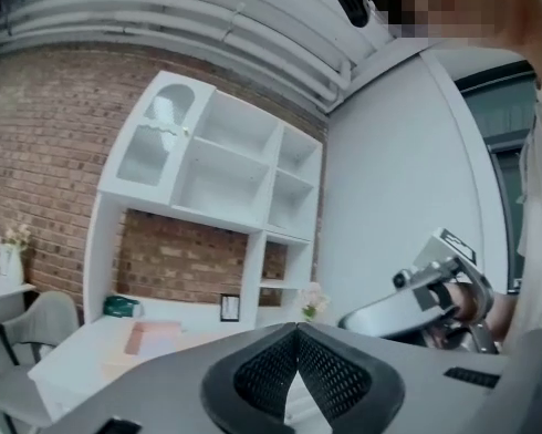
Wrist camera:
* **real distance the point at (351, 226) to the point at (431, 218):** 53.9 cm
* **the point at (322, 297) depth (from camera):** 55.9 cm
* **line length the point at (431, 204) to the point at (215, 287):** 130.4 cm
